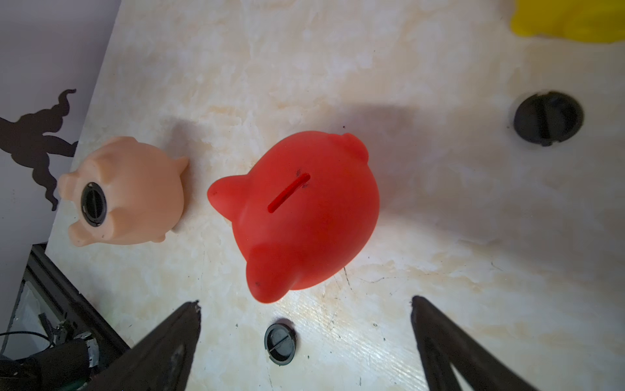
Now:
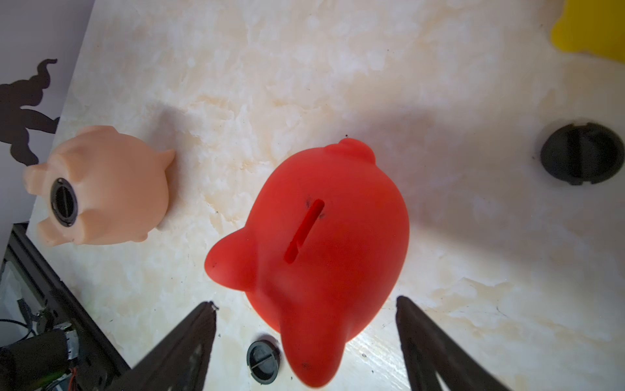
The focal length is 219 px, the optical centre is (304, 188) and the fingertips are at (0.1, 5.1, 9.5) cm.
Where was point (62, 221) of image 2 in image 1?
[92, 222]
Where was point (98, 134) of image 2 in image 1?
[122, 143]
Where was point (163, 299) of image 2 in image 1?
[180, 297]
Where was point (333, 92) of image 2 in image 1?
[329, 91]
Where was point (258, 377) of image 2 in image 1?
[276, 359]
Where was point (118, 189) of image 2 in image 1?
[142, 190]
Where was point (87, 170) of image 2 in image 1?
[115, 173]
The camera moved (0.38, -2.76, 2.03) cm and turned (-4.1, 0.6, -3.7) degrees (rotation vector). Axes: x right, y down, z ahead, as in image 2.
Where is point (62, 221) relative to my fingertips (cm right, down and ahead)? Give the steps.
Same point in image 1: (92, 222)
Lens distortion: small
Corrected for the turn = (92, 222) rotated by (4.1, -0.6, 3.7) degrees = (88, 193)
Shift in y = 193 - 221 = -28 px
Pixels from centre = 193 - 188 = 5 px
Depth = (focal length * move down - pixels from centre * move ahead) / shift = (219 * (-2.76) - 5 * 2.03) / (-28) = (-604.44 - 10.15) / (-28) = -614.59 / (-28) = 21.9 cm
Right of the camera = (x - centre x) * depth / focal length = (62 - 304) * 21.9 / 219 = -24.2 cm
Down from the camera = (y - centre y) * depth / focal length = (221 - 188) * 21.9 / 219 = 3.3 cm
From the fingertips = (right, down, depth) - fingertips = (-24.2, 3.3, 21.9) - (0.1, 5.1, 9.5) = (-24.3, -1.8, 12.4) cm
Between the fingers? no
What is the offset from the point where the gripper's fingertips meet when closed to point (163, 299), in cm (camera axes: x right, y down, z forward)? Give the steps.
Same point in image 1: (180, 297)
Lens distortion: small
Corrected for the turn = (180, 297) rotated by (4.1, -0.6, 3.7) degrees = (175, 271)
Shift in y = 271 - 299 = -28 px
Pixels from centre = 271 - 188 = 83 px
Depth = (focal length * move down - pixels from centre * move ahead) / shift = (219 * (-2.76) - 83 * 2.03) / (-28) = (-604.44 - 168.49) / (-28) = -772.93 / (-28) = 27.6 cm
Right of the camera: about -17.8 cm
Down from the camera: about 13.1 cm
From the fingertips = (right, down, depth) - fingertips = (-17.8, 13.1, 27.6) - (0.1, 5.1, 9.5) = (-17.9, 8.0, 18.1) cm
Between the fingers? no
